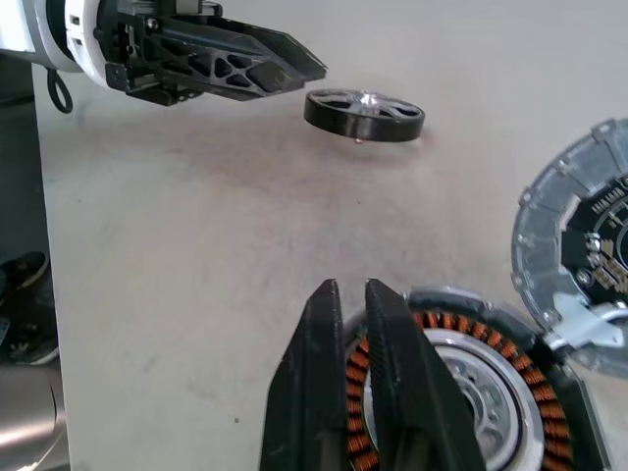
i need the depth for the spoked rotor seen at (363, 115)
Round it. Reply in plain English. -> The camera is 23 centimetres from the spoked rotor seen at (363, 115).
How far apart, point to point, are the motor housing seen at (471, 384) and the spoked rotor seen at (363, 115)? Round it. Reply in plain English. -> I'd say 16 centimetres.
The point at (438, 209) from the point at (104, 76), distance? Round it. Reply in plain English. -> It's about 19 centimetres.
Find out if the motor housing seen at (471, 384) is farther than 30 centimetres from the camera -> No
